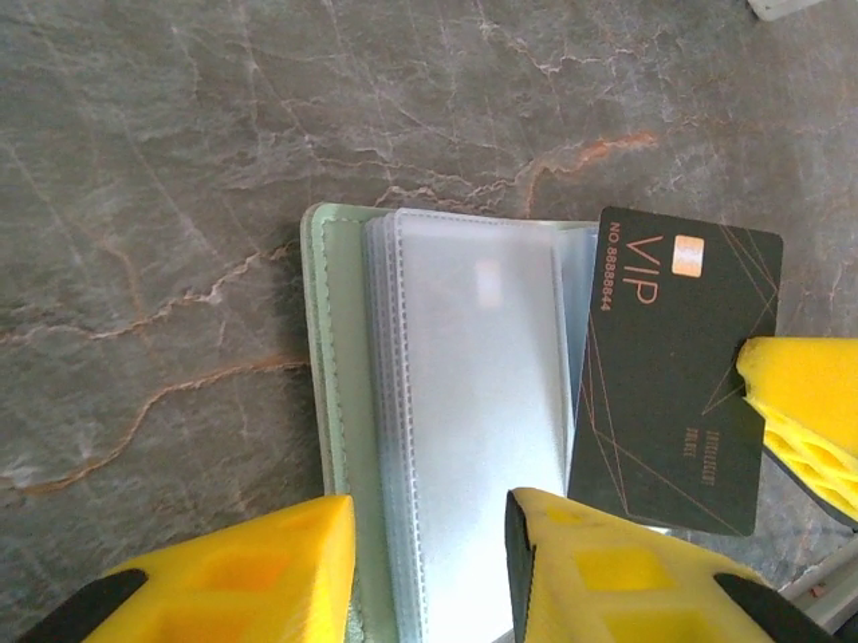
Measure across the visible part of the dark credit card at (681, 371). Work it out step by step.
Physical span ≈ 4.5 cm
Edge pixels: (584, 361), (740, 378)
Apparent span = √((740 - 584)² + (378 - 361)²) = 157 px
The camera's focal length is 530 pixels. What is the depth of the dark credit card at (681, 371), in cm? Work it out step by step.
Depth = focal length · physical span / apparent span = 530 · 4.5 / 157 = 15.2 cm
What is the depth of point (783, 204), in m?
0.28
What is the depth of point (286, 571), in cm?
6.6
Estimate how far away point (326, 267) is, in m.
0.10
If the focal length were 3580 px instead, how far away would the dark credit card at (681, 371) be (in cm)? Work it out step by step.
Depth = focal length · physical span / apparent span = 3580 · 4.5 / 157 = 102.6 cm
